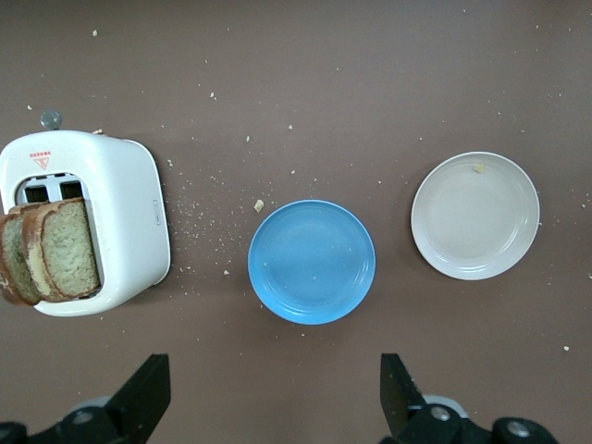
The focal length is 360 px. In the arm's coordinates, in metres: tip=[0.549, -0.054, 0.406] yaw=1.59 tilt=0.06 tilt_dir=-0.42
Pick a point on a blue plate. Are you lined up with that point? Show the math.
Blue plate: at (311, 252)
Where the gripper would land: (299, 229)
Gap right in the image ≈ 0.018 m
Gap up in the image ≈ -0.037 m
Image right, in the arm's axes = (cos(yaw), sin(yaw)) = (cos(1.59), sin(1.59)) = (-0.019, 1.000)
Image up, in the arm's axes = (-sin(yaw), cos(yaw)) = (-1.000, -0.019)
Move = gap right × image right + gap up × image up = 0.018 × (-0.019, 1.000) + (-0.037) × (-1.000, -0.019) = (0.037, 0.019) m
New position = tip + move = (0.549, -0.054) + (0.037, 0.019) = (0.586, -0.035) m
Distance to move = √(0.037² + 0.019²) = 0.042 m
Lined up (within 0.02 m)? 0.042 ≥ 0.02, so no
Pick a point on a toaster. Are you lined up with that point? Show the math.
Toaster: at (50, 166)
Where the gripper would land: (299, 229)
Gap right in the image ≈ -0.279 m
Gap up in the image ≈ 0.101 m
Image right, in the arm's axes = (cos(yaw), sin(yaw)) = (cos(1.59), sin(1.59)) = (-0.019, 1.000)
Image up, in the arm's axes = (-sin(yaw), cos(yaw)) = (-1.000, -0.019)
Move = gap right × image right + gap up × image up = -0.279 × (-0.019, 1.000) + 0.101 × (-1.000, -0.019) = (-0.096, -0.281) m
New position = tip + move = (0.549, -0.054) + (-0.096, -0.281) = (0.453, -0.335) m
Distance to move = √((-0.096)² + (-0.281)²) = 0.297 m
Lined up (within 0.02 m)? 0.297 ≥ 0.02, so no
